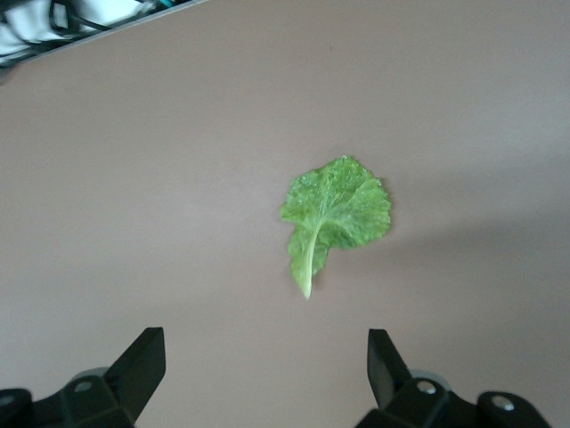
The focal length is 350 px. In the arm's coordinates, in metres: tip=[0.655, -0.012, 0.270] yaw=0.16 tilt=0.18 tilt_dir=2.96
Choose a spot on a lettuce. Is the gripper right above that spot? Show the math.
Lettuce: at (337, 217)
Where the gripper would land: (318, 260)
Error right in the picture ≈ 0.026 m
Error up in the picture ≈ 0.055 m
Picture right, in the arm's axes = (cos(yaw), sin(yaw)) = (cos(0.16), sin(0.16)) = (0.987, 0.159)
Picture up, in the arm's axes = (-sin(yaw), cos(yaw)) = (-0.159, 0.987)
Move = error right × picture right + error up × picture up = 0.026 × (0.987, 0.159) + 0.055 × (-0.159, 0.987) = (0.017, 0.058) m
Target = tip + move = (0.655, -0.012) + (0.017, 0.058) = (0.672, 0.046) m
Length of the move = √(0.017² + 0.058²) = 0.060 m
Lined up (within 0.02 m)? 0.060 ≥ 0.02, so no
